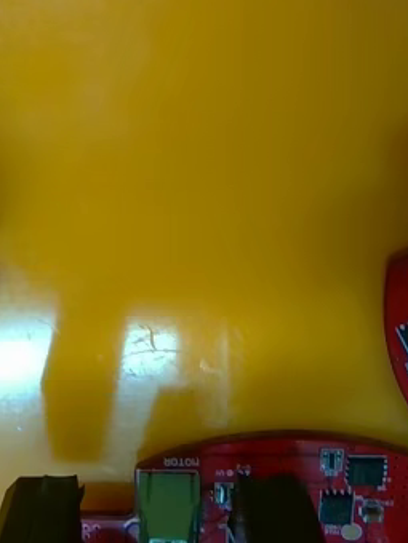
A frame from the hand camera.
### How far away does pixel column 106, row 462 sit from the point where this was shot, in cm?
Roughly 11.4 cm from the viewpoint.

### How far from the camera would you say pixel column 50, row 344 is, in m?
I'd say 0.100 m.

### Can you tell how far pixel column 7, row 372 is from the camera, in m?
Pixel column 7, row 372 sits about 0.103 m away.

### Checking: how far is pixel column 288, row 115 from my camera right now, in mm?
I'd estimate 81 mm.

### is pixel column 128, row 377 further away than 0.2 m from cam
No

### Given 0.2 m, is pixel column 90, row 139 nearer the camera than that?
Yes

